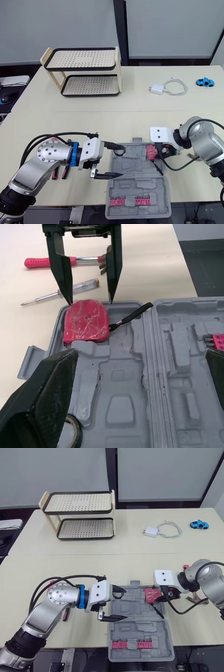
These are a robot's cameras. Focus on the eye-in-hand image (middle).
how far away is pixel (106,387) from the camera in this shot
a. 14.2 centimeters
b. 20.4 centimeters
b. 20.4 centimeters
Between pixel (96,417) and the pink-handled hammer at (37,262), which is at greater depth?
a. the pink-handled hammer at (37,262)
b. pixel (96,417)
a. the pink-handled hammer at (37,262)
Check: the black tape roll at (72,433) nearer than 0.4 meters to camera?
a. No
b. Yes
b. Yes
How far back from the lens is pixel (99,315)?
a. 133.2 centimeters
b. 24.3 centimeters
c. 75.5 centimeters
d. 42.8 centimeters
b. 24.3 centimeters
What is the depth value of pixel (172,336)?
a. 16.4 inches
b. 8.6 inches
b. 8.6 inches
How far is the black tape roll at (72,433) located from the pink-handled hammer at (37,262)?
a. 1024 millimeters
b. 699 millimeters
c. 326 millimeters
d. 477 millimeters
c. 326 millimeters
